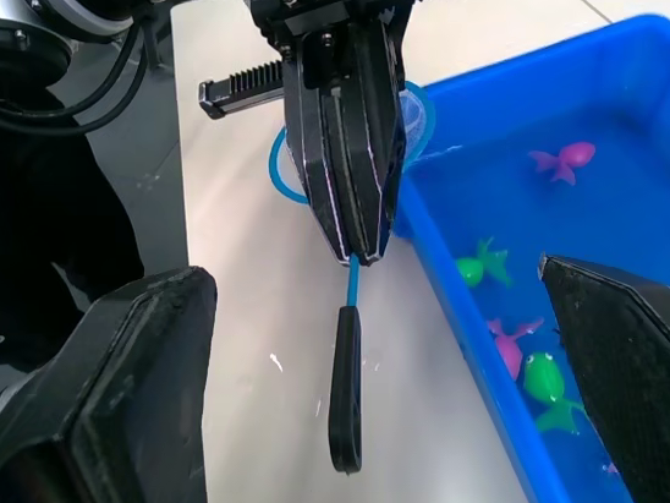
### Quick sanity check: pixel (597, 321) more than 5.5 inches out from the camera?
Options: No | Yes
No

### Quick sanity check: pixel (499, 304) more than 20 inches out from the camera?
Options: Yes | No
No

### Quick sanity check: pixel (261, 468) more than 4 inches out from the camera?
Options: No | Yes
Yes

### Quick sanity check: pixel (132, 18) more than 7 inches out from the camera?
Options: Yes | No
Yes

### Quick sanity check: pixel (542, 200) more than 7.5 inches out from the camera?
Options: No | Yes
Yes

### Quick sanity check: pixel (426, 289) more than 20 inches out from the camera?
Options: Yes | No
No

